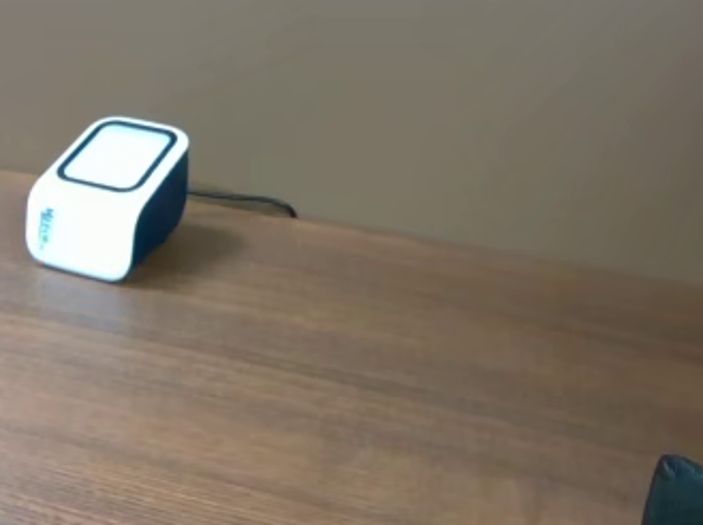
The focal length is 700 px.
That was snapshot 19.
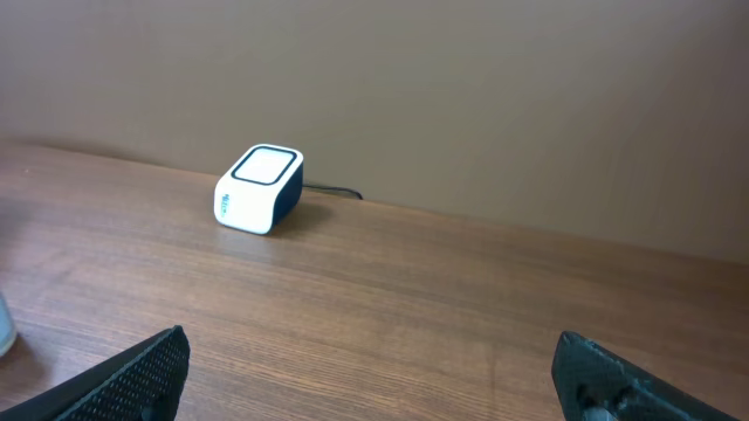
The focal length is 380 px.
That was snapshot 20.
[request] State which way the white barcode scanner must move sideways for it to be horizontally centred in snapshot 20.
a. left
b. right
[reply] b.
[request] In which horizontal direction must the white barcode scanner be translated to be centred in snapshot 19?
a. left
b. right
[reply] b.
